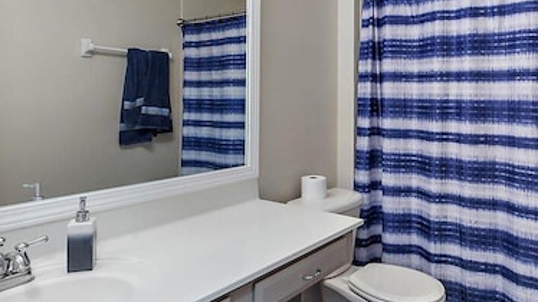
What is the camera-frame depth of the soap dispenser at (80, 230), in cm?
104.2
